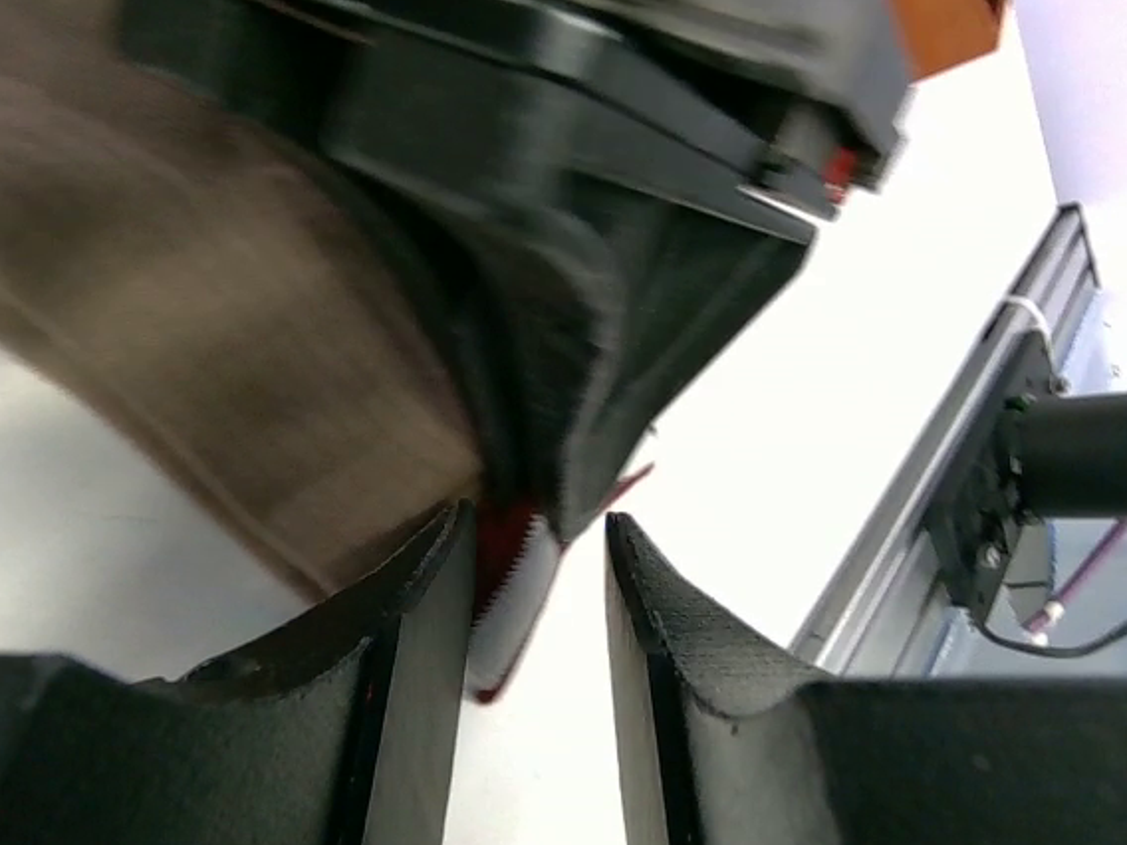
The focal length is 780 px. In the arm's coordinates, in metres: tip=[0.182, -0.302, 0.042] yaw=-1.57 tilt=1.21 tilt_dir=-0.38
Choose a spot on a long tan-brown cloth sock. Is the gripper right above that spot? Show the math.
Long tan-brown cloth sock: at (131, 239)
Where the gripper would land: (509, 526)
Gap right in the image ~ -0.068 m
Gap up in the image ~ 0.046 m
Image right, in the arm's axes = (cos(yaw), sin(yaw)) = (cos(-1.57), sin(-1.57)) = (0.001, -1.000)
Image up, in the arm's axes = (-sin(yaw), cos(yaw)) = (1.000, 0.001)
Move = gap right * image right + gap up * image up = -0.068 * (0.001, -1.000) + 0.046 * (1.000, 0.001) = (0.046, 0.068) m
Goal = tip + move = (0.182, -0.302) + (0.046, 0.068) = (0.228, -0.234) m
Length of the move = sqrt(0.046**2 + 0.068**2) = 0.082 m
Lined up (within 0.02 m)? 0.082 >= 0.02, so no
